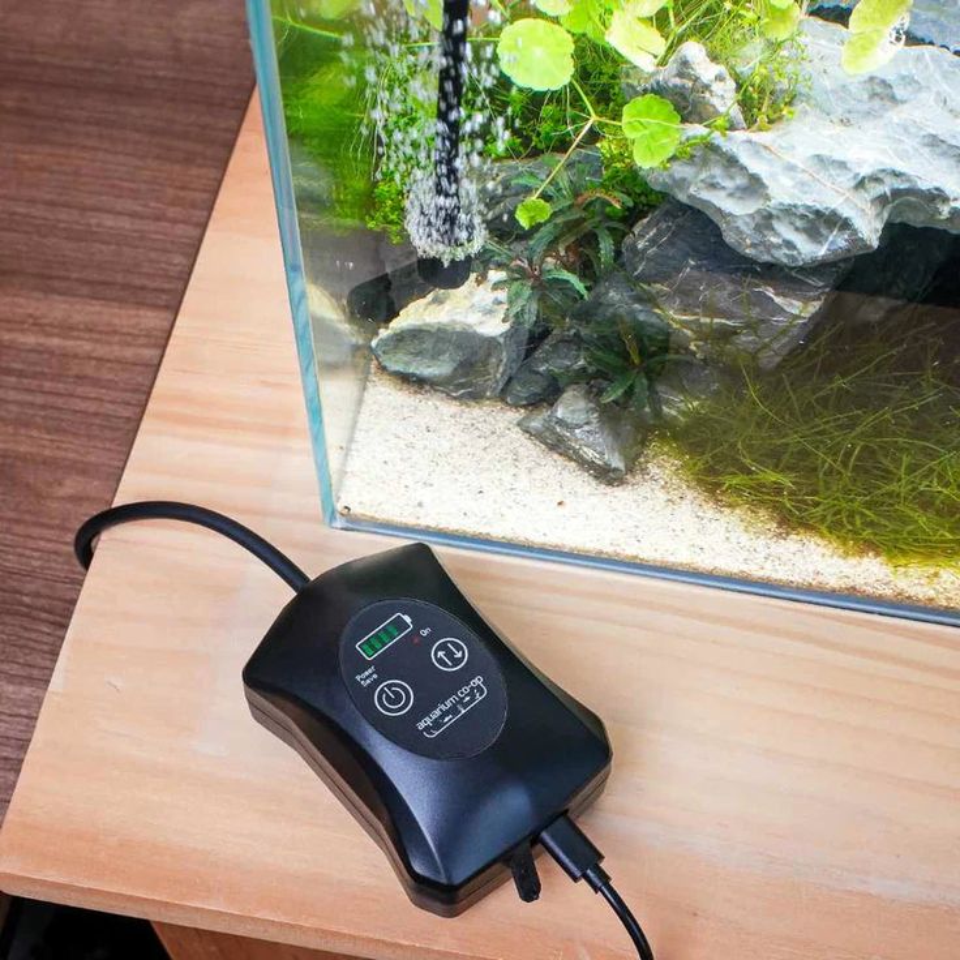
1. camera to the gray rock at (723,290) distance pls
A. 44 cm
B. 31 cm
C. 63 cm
C.
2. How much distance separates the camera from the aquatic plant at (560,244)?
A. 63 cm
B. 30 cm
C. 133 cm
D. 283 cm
A.
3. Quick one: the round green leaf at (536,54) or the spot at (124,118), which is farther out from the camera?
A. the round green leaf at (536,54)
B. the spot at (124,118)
B.
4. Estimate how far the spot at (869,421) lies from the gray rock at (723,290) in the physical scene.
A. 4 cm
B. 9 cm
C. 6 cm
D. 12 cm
B.
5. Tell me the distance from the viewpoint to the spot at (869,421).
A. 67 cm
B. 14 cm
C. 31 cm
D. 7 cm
A.
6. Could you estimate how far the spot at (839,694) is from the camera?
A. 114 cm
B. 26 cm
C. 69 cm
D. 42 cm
C.
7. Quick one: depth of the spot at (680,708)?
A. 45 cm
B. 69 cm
B.
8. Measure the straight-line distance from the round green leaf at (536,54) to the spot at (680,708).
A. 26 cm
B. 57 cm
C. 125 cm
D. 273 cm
A.
